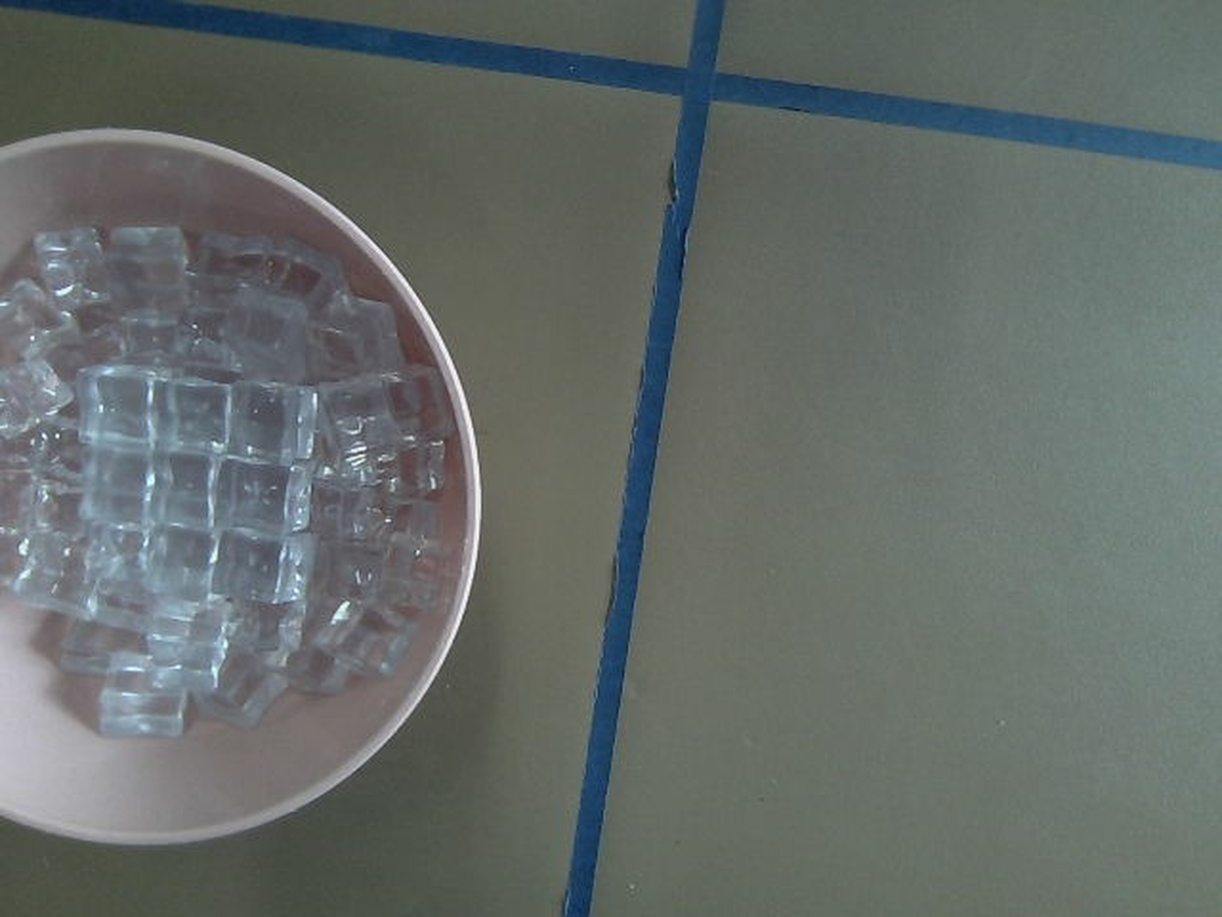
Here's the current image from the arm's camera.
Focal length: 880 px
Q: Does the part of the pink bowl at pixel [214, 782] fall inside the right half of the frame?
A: No.
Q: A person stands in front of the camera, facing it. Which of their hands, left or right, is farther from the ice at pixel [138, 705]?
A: Left.
